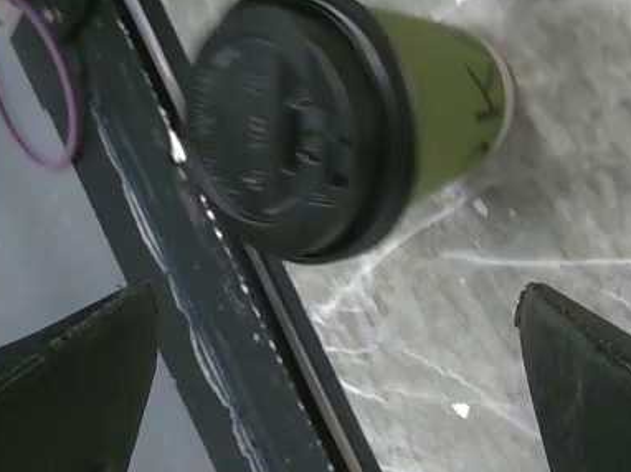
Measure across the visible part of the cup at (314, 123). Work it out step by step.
Physical size ≈ 10.1 cm
Opposite edges: (192, 81), (463, 175)
Apparent size = √((463 − 192)² + (175 − 81)²) = 287 px
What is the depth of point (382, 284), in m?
0.341
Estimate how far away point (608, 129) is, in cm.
25.4
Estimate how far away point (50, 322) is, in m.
0.573
